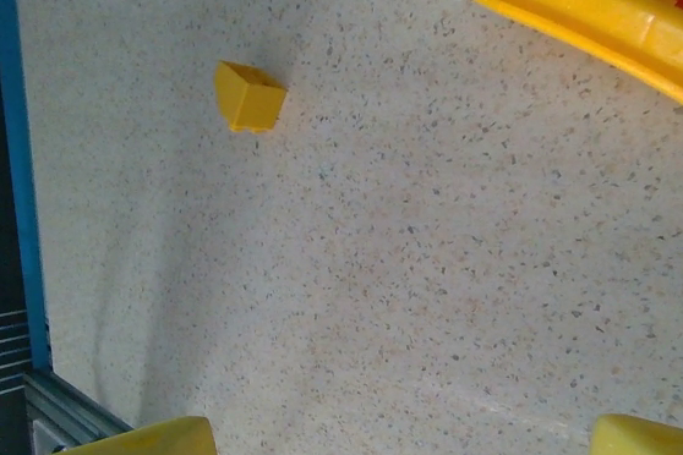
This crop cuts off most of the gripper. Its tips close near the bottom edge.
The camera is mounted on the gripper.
### To get my fingers lined up with the yellow bin seen at [612, 18], which way and how far do I move sideways (millimetres)? Format: JSON Positive means right.
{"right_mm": 73}

### In the end effector frame, what up/down move lines me up with the yellow bin seen at [612, 18] (millimetres)? Format: JSON Use signs: + is down.
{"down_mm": -75}

### How far must the end effector move forward until its tips are level with the yellow bin seen at [612, 18] (millimetres)? Format: JSON
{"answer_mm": 114}

